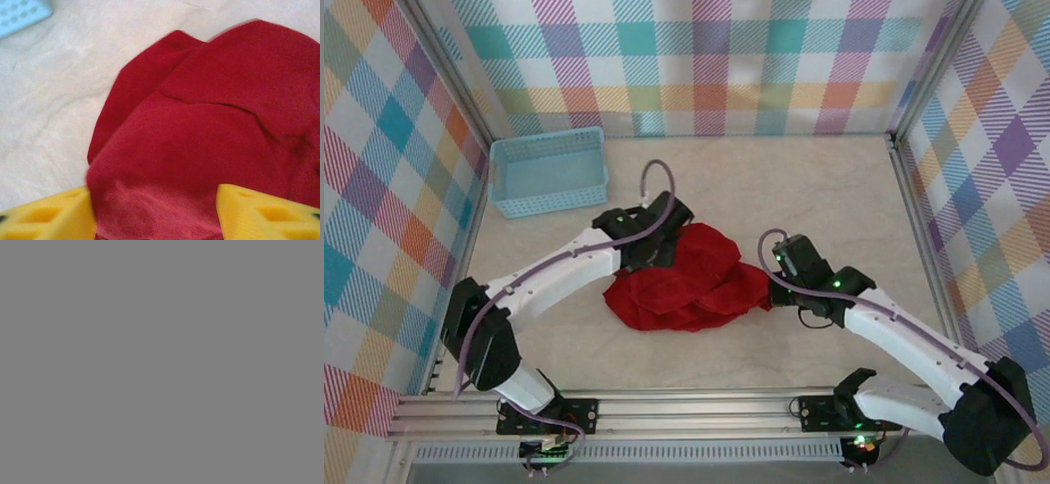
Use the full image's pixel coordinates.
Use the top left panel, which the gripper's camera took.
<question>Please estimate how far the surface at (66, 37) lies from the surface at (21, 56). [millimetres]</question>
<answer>72 millimeters</answer>
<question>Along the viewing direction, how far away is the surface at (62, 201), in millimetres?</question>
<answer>72 millimeters</answer>
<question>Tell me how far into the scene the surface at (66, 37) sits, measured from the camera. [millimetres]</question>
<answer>272 millimeters</answer>
